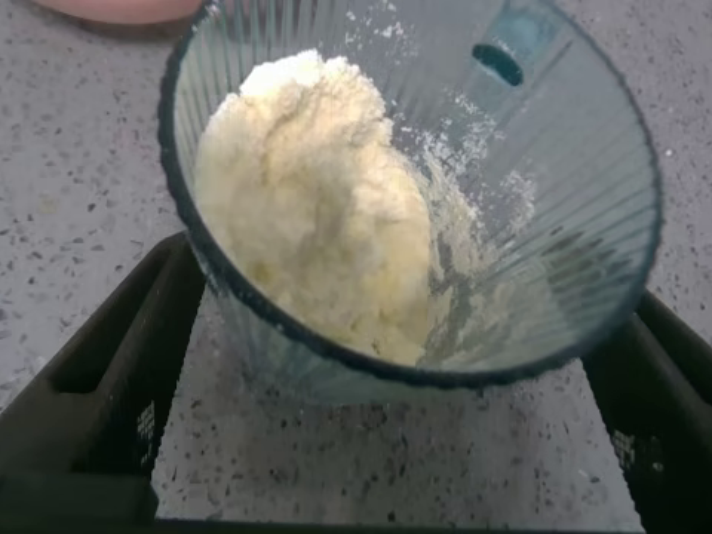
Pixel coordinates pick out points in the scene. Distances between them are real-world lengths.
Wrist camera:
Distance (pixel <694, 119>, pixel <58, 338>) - 31.4 centimeters
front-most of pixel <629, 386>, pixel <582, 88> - Pixel <629, 386>
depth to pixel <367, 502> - 15.6 centimeters
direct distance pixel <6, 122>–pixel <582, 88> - 19.3 centimeters
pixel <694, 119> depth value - 26.0 centimeters
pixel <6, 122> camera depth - 17.4 centimeters
